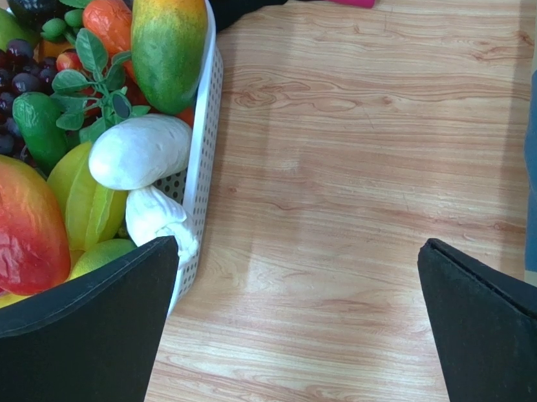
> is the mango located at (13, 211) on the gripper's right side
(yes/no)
no
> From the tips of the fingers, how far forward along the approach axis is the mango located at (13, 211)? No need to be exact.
0.10 meters
